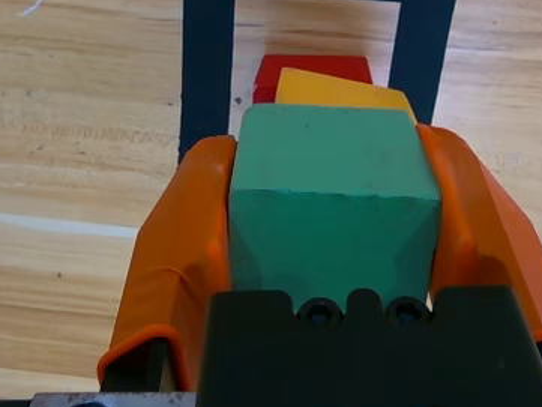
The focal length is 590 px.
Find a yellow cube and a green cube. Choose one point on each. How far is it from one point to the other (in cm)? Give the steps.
Yellow cube: pixel (334, 90), depth ≈ 16.8 cm
Green cube: pixel (331, 183), depth ≈ 11.3 cm
Gap in the image plane ≈ 2.1 cm
Depth gap = 16.8 - 11.3 = 5.5 cm
Distance = sqrt(gap in the image plane^2 + depth gap^2) = sqrt(2.1^2 + 5.5^2) = 5.9 cm
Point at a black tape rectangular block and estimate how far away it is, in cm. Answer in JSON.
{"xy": [210, 41], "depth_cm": 23.1}
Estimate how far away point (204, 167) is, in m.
0.120
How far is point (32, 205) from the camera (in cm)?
26.2
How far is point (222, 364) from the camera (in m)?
0.070
